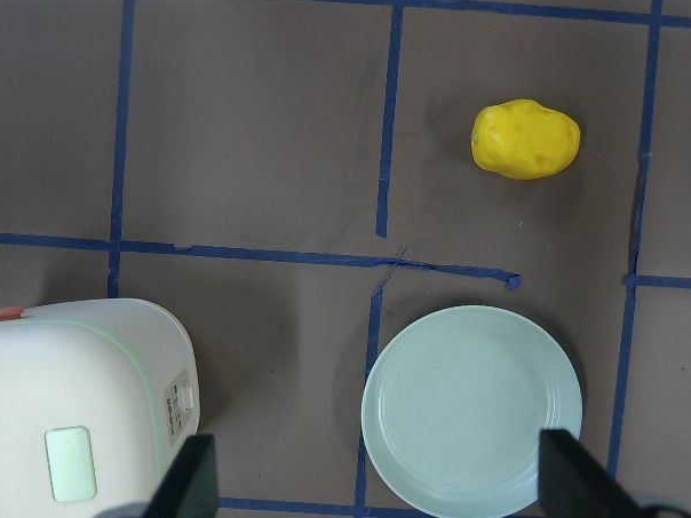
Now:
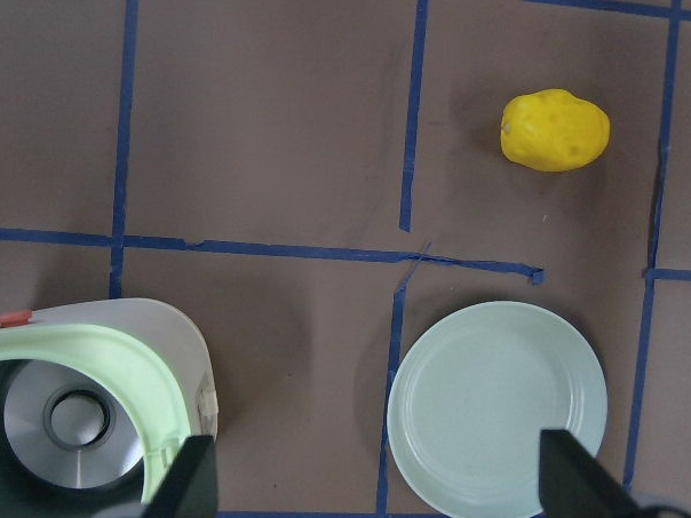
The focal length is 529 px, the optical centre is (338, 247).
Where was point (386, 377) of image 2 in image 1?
[363, 377]
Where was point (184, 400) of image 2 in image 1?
[147, 391]
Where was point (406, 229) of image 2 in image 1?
[382, 235]
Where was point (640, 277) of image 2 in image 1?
[620, 283]
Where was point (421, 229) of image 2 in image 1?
[397, 235]
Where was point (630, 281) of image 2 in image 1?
[610, 287]
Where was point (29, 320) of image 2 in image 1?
[21, 315]
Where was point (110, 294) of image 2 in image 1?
[107, 295]
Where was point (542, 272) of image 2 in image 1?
[519, 278]
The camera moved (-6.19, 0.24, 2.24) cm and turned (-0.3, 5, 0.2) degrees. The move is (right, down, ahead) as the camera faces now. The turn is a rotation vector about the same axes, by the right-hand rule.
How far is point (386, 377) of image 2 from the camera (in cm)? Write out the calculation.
In image 1: (363, 377)
Lens distortion: small
Without the rotation = (363, 377) rotated by (0.3, -5, -0.2) degrees = (317, 374)
Parallax in x = 317 − 386 = -69 px
Pixels from centre = 317 − 338 = -21 px
Depth = (focal length × move right − pixels from centre × move ahead) ÷ parallax = (529 × (-6.19) − (-21) × 2.24) ÷ (-69) = (-3274.51 − (-47.04)) ÷ (-69) = -3227.47 ÷ (-69) = 46.8 cm
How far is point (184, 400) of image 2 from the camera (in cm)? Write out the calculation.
In image 1: (147, 391)
Lens distortion: small
Without the rotation = (147, 391) rotated by (0.3, -5, -0.2) degrees = (94, 394)
Parallax in x = 94 − 184 = -90 px
Pixels from centre = 94 − 338 = -244 px
Depth = (focal length × move right − pixels from centre × move ahead) ÷ parallax = (529 × (-6.19) − (-244) × 2.24) ÷ (-90) = (-3274.51 − (-546.56)) ÷ (-90) = -2727.95 ÷ (-90) = 30.3 cm
